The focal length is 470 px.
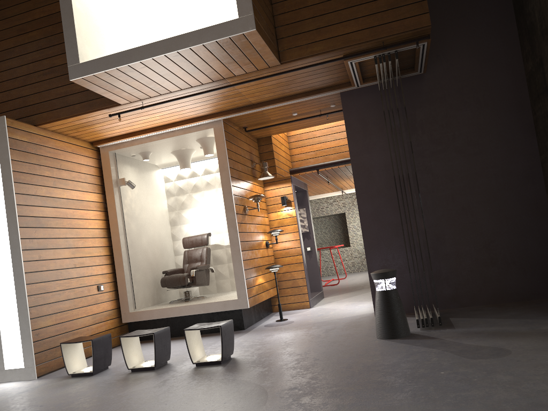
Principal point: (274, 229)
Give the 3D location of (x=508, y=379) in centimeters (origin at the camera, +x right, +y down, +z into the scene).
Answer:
(152, 97, 308)

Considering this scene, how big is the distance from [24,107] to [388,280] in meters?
4.99

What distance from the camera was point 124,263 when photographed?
7.14 meters

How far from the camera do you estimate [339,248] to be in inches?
623

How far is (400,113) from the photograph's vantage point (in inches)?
245

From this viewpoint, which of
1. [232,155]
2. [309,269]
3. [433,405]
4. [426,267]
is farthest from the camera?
[309,269]

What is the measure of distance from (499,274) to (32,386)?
18.2 ft

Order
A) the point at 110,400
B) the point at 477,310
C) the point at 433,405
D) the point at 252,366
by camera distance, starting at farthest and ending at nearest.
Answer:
the point at 477,310
the point at 252,366
the point at 110,400
the point at 433,405

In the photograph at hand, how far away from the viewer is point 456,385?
3111mm

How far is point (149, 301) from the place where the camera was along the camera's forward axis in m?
7.65

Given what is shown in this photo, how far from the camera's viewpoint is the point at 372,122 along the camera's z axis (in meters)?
6.32

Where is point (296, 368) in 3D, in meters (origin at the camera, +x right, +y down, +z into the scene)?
(0.20, 1.22, 4.16)

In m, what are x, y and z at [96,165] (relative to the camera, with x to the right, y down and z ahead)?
(-2.68, -0.97, 7.14)

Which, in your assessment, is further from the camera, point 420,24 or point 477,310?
point 477,310

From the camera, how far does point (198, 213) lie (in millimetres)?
8597

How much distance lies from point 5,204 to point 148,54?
257 cm

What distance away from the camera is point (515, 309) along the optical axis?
17.7ft

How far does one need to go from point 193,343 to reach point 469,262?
355cm

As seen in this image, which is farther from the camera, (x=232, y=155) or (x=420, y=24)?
(x=232, y=155)

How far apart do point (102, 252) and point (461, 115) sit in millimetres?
5303

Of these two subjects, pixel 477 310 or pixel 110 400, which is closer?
pixel 110 400

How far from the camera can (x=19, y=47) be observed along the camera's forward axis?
6108mm

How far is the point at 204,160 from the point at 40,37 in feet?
10.9
